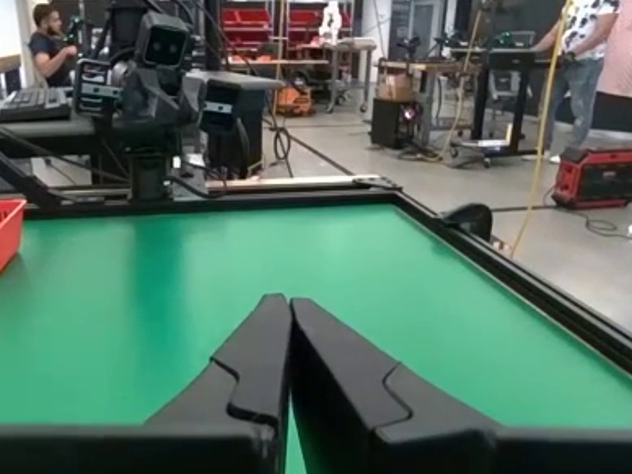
Estimate the camera's range to the spot at <495, 168>. Give it in cm. Number only.
387.6

I need the depth offset of the spot at <251, 294> relative to the spot at <523, 372>, please. Give it in cm. Number only.
9.1

How far does the spot at <49, 222> lie from the point of view of this shot (cm)? Number only.
63.1

How much distance separates the camera from the spot at <495, 295> (cm)? Number only.
51.6

camera to the spot at <610, 297> distance pls
Give it in cm. Number only.
229.3

What distance separates the spot at <256, 274> from the camera (cm)? Number only.
52.5

The spot at <256, 274> to the spot at <49, 222>, how far (cm)? Number only.
30.2

